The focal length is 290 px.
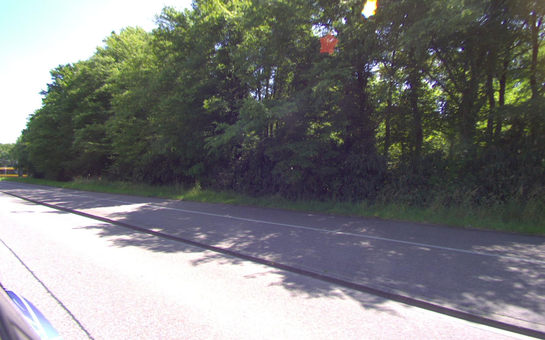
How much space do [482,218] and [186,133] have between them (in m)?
18.8

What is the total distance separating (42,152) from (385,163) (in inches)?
1659

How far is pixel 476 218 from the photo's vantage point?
756 centimetres

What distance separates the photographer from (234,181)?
54.9 ft

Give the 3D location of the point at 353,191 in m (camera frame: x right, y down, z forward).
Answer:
(3.25, 0.83, 11.97)

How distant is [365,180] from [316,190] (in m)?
2.04

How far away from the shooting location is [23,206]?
50.4 feet

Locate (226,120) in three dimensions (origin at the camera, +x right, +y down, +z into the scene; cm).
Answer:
(-331, -351, 2115)

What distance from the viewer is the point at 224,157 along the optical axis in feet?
66.4

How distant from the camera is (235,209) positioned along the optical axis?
11.4m

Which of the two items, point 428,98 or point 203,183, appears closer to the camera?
point 428,98

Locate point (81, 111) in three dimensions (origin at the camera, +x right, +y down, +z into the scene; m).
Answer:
(-20.18, -6.00, 30.55)

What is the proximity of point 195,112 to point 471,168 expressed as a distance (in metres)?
13.0

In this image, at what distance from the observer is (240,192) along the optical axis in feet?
51.5

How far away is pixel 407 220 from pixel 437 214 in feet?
2.97

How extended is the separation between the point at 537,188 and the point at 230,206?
10.5 m

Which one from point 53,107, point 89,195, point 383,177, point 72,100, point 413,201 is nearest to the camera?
point 413,201

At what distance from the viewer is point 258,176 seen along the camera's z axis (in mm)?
15323

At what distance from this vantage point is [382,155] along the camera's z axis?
12.1m

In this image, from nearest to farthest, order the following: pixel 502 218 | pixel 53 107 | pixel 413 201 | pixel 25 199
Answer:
pixel 502 218 → pixel 413 201 → pixel 25 199 → pixel 53 107

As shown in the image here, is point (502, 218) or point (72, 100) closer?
point (502, 218)

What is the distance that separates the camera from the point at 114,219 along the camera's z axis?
10060 mm

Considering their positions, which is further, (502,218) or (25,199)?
(25,199)
